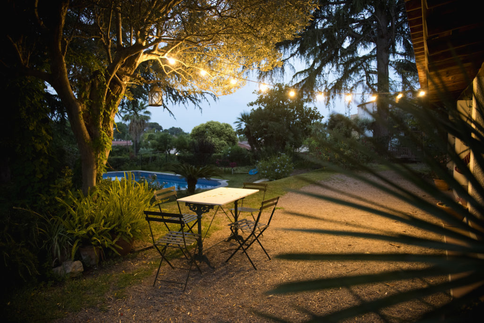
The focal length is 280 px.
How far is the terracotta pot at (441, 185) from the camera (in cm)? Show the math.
Edge pixels: (433, 180), (449, 188)
Physical size ≈ 36.0 cm
Size in the image = √((449 - 433)² + (188 - 180)²) = 18 px
Distance from the camera = focal length · physical size / size in the image = 280 · 36.0 / 18 = 560.0 cm
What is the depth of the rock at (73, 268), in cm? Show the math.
Edge pixels: (63, 268), (83, 268)
Physical size ≈ 27.0 cm
Size in the image = 83 - 63 = 20 px
Distance from the camera = focal length · physical size / size in the image = 280 · 27.0 / 20 = 378.0 cm
